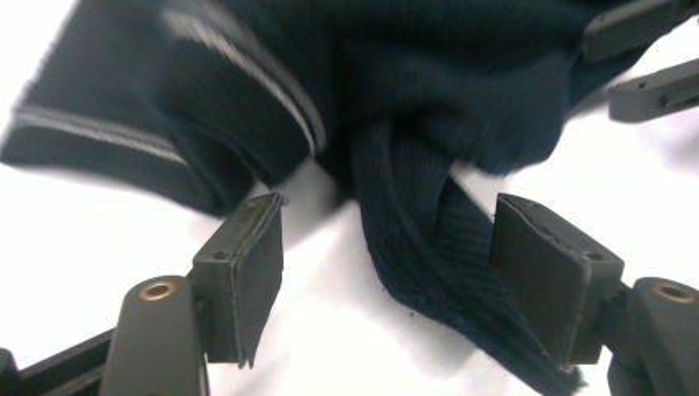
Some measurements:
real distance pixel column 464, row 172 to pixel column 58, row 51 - 196 millimeters.
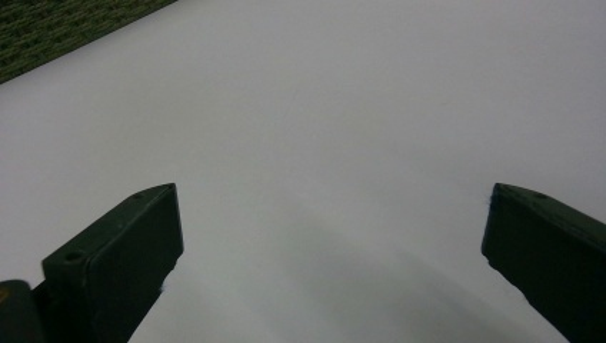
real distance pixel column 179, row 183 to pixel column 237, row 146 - 43 millimeters.
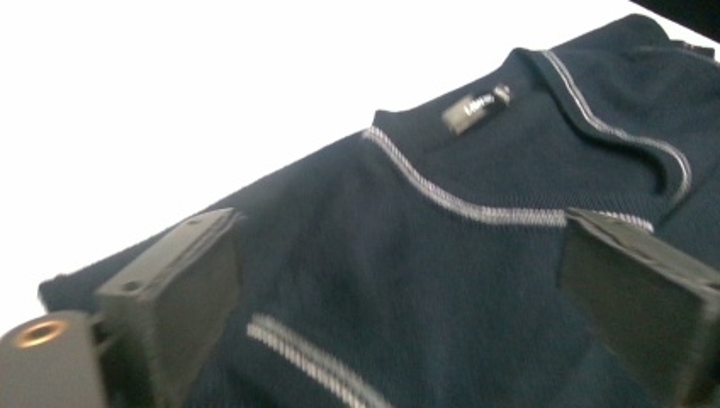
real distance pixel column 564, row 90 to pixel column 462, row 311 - 206 millimeters.
